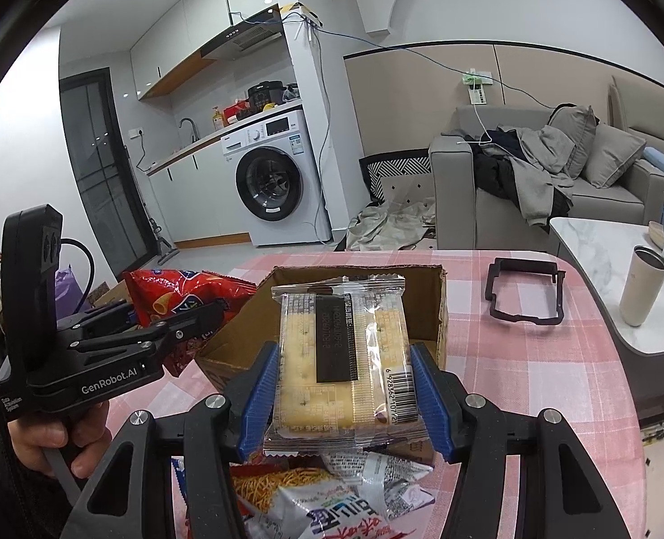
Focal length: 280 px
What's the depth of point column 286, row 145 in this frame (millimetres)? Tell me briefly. Point column 286, row 145 sits 1636 millimetres from the camera.
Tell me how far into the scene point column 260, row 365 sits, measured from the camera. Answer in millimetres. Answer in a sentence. Point column 260, row 365 appears at a camera distance of 98 millimetres.
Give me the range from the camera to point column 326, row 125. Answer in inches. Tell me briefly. Point column 326, row 125 sits 59.9 inches from the camera.
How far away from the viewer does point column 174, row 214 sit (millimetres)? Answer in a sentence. The distance from the camera to point column 174, row 214 is 2512 millimetres.
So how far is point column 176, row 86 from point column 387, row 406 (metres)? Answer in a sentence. The vector from point column 176, row 86 to point column 387, row 406 has a length of 3.458 metres.
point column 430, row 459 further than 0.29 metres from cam no
